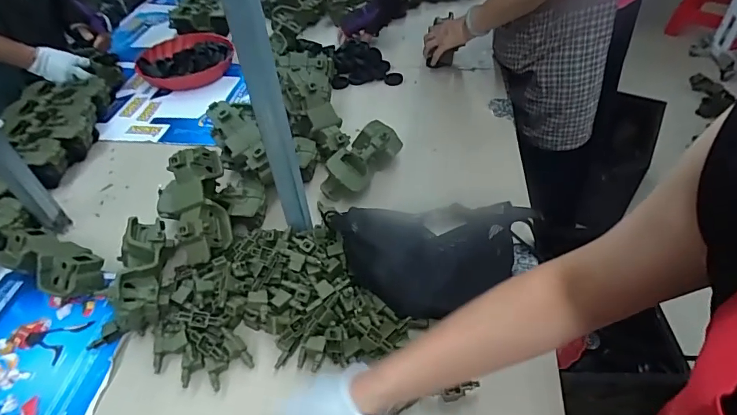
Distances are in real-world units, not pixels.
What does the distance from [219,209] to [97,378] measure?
0.28m

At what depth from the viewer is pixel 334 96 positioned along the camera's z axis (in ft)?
3.35

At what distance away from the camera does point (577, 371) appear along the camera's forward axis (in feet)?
1.79

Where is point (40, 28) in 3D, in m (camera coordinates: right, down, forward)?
(-0.785, -0.428, 1.038)

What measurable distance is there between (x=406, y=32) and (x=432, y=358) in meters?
1.08

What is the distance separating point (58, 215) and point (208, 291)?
0.35m

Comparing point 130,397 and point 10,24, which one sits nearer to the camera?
point 130,397

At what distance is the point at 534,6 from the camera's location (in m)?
0.87

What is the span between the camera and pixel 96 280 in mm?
624

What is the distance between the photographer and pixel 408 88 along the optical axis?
103.6 cm

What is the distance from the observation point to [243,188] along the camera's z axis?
0.72 m

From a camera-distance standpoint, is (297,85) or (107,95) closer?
(297,85)

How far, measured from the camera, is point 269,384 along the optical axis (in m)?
0.57

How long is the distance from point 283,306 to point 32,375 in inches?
13.45

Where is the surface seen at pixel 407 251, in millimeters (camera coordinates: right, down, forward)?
(52, 58, 575)

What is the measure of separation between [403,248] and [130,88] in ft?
2.96

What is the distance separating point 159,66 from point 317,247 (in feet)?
2.54

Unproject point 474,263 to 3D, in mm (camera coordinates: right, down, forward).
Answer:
(143, 76, 589)

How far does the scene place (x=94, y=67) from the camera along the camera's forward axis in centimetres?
106.1

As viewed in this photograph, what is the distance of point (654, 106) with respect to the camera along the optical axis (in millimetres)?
1523

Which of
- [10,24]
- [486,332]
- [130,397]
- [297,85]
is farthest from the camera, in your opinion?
[10,24]

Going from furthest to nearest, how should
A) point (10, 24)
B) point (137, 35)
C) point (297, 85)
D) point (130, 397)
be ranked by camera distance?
point (137, 35) > point (10, 24) > point (297, 85) > point (130, 397)

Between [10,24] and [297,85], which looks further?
[10,24]
